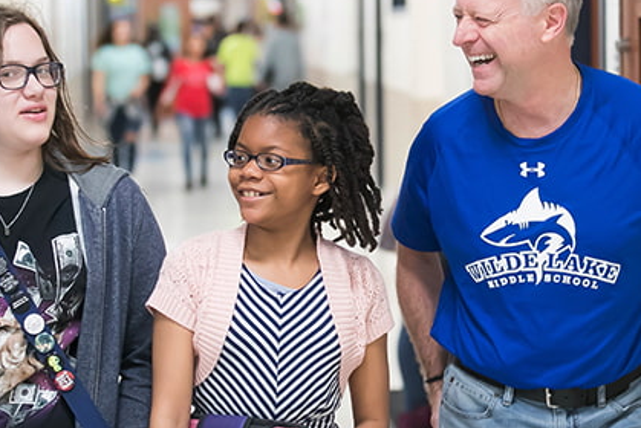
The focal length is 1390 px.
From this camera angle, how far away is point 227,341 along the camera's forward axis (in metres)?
2.20

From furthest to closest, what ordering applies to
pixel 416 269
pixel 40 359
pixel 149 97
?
pixel 149 97, pixel 416 269, pixel 40 359

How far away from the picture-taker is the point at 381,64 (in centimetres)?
1572

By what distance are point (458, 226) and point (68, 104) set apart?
27.8 inches

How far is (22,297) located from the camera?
7.10 feet

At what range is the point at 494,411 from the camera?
231 cm

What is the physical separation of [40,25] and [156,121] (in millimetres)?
18977

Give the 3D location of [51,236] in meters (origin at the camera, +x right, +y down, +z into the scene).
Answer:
(-0.43, 0.04, 2.22)

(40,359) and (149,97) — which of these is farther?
(149,97)

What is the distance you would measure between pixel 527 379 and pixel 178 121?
494 inches

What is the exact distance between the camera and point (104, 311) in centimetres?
223

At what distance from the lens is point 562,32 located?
227cm

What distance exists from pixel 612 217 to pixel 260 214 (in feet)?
1.85

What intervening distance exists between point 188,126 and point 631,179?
12.6 metres

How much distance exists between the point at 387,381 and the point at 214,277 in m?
0.35

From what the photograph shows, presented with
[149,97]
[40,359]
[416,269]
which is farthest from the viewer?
[149,97]

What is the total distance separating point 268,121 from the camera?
2.24m

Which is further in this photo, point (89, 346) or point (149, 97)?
point (149, 97)

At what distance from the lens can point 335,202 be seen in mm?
2340

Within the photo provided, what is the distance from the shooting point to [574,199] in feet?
7.33

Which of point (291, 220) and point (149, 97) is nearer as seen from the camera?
point (291, 220)

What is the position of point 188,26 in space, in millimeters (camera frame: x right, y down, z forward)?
(-4132, -5886, 43711)

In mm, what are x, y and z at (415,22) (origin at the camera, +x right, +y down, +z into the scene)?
(920, -1863, 13485)
